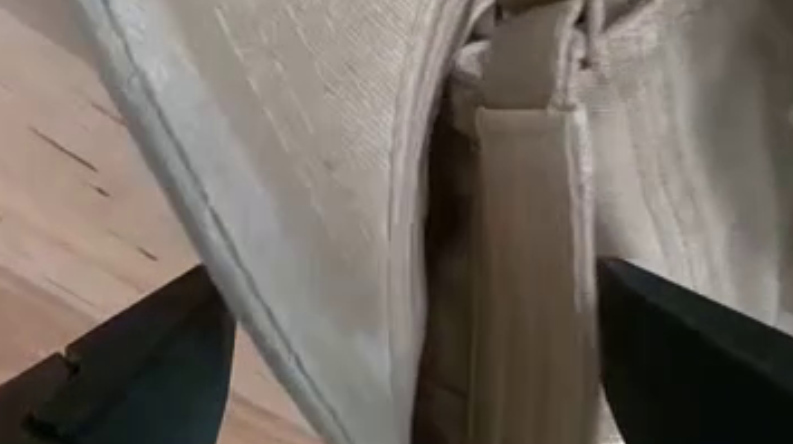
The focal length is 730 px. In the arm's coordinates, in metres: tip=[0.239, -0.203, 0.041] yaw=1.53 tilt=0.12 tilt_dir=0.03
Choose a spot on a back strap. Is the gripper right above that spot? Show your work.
Back strap: at (534, 206)
Going straight down, the gripper lands at: (419, 284)
Gap right in the image ≈ 0.015 m
Gap up in the image ≈ 0.015 m
Image right, in the arm's axes = (cos(yaw), sin(yaw)) = (cos(1.53), sin(1.53)) = (0.041, 0.999)
Image up, in the arm's axes = (-sin(yaw), cos(yaw)) = (-0.999, 0.041)
Move = gap right × image right + gap up × image up = 0.015 × (0.041, 0.999) + 0.015 × (-0.999, 0.041) = (-0.014, 0.016) m
New position = tip + move = (0.239, -0.203) + (-0.014, 0.016) = (0.225, -0.187) m
Distance to move = √((-0.014)² + 0.016²) = 0.021 m
Lined up (within 0.02 m)? 0.021 ≥ 0.02, so no
